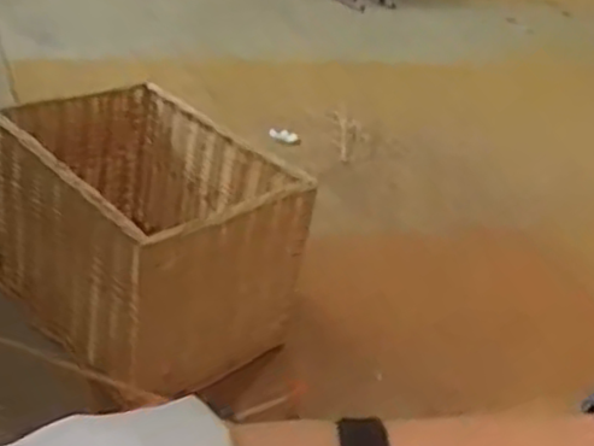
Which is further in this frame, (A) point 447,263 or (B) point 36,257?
(A) point 447,263

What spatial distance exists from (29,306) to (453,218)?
110.5 cm

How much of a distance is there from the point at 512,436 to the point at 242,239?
102.9cm

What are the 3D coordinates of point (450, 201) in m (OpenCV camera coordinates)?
(0.394, -0.054, 2.157)

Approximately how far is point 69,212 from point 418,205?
1.079 metres

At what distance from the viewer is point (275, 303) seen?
147.2 cm

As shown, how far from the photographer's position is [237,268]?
4.570 feet

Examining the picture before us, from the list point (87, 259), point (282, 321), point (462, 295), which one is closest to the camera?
point (87, 259)

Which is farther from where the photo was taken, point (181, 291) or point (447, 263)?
point (447, 263)

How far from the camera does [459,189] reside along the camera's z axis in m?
2.161

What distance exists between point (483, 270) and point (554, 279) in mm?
190

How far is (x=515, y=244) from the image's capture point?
2.116 metres

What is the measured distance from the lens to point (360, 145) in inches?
87.14

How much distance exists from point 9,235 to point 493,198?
1218mm

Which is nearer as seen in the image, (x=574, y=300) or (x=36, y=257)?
(x=36, y=257)

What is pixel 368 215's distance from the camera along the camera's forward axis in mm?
2117

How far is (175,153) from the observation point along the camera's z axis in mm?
1566

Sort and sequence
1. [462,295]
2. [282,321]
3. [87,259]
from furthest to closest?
[462,295], [282,321], [87,259]

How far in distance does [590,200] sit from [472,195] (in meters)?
0.298

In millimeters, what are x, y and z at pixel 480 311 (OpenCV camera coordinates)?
(456, 221, 2085)

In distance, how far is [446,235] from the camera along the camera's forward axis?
210.7 cm

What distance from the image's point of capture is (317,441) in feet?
1.171

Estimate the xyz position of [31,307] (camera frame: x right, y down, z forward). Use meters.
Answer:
(-0.463, 0.148, 1.466)
